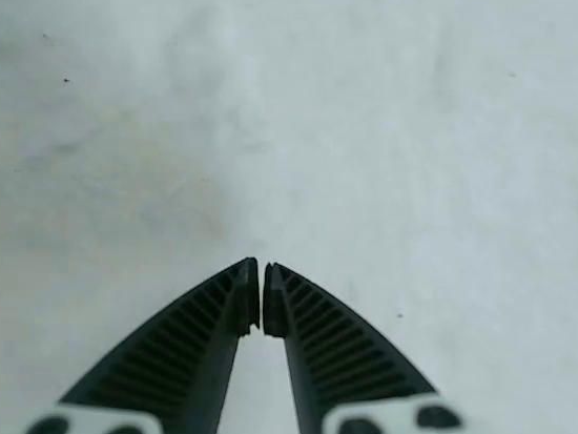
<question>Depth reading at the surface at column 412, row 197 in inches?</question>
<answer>The surface at column 412, row 197 sits about 5.7 inches away.</answer>
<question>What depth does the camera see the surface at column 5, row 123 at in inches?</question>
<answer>Approximately 5.2 inches.</answer>
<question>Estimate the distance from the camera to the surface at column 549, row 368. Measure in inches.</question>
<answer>6.6 inches from the camera.</answer>
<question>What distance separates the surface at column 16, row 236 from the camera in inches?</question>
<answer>About 5.6 inches.</answer>
